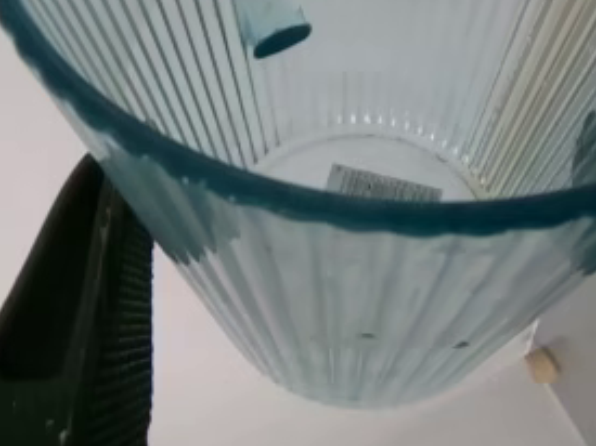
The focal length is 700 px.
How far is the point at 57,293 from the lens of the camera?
88mm

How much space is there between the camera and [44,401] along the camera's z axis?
3.01 inches

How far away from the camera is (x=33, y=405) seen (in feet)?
0.249

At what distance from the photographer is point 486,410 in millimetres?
1258

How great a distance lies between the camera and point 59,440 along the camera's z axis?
0.073 m

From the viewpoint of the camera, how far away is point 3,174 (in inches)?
18.37
